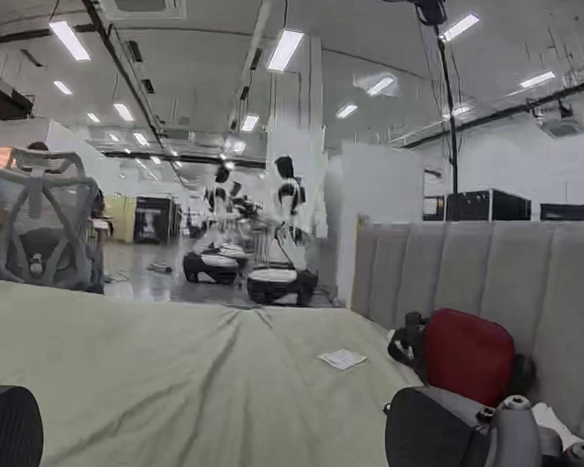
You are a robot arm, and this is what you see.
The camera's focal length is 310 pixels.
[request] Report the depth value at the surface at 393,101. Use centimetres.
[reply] 722.7 centimetres
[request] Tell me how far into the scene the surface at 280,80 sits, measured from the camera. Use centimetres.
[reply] 597.9 centimetres
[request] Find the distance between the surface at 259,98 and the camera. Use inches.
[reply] 268.7 inches
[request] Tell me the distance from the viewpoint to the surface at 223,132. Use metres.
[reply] 7.558 metres
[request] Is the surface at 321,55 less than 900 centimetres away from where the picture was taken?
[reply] yes
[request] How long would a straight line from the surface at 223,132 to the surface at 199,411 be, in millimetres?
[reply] 7862 millimetres
